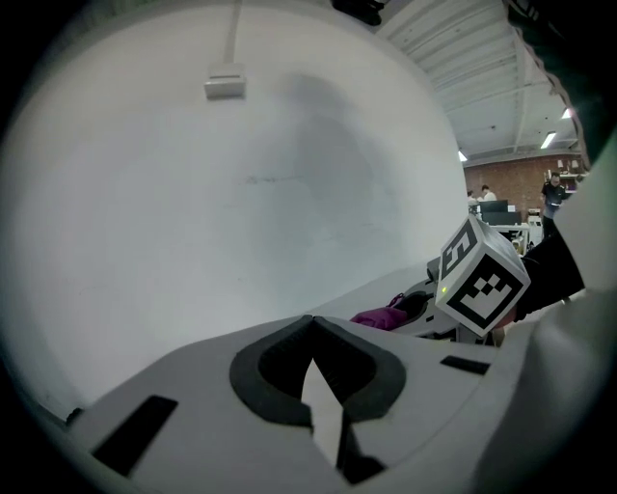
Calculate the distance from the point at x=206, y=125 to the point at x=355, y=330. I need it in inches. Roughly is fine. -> Roughly 16 in.
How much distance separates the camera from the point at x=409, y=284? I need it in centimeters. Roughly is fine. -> Roughly 36 cm.
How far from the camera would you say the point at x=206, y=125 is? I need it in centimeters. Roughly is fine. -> Roughly 21 cm.
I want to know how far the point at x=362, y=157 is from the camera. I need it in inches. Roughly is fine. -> Roughly 15 in.
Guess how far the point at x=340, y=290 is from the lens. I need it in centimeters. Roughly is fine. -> Roughly 37 cm.
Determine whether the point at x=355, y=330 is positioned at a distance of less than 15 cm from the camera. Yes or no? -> Yes.
